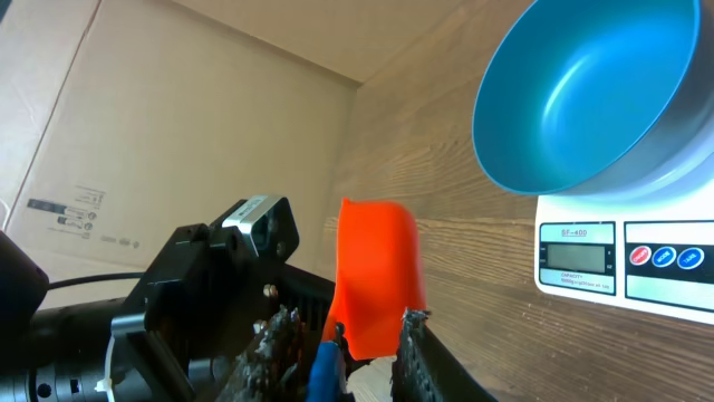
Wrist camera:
The spot at (74,44) appears at a camera distance of seven hundred ninety-nine millimetres.
Relative to the camera, the spot at (540,107) sits at a depth of three hundred thirty-three millimetres.
From the lens, the spot at (673,296) is about two hundred thirty-six millimetres away.
The estimated depth of the spot at (507,182) from the camera is two hundred eighty-four millimetres.
Between the spot at (409,66) and the spot at (254,247), the object deeper in the scene is the spot at (409,66).
The spot at (85,120) is at a depth of eight hundred seven millimetres.
Measured in 3D, the distance from the spot at (409,66) to the spot at (74,44) is seven hundred forty-four millimetres.
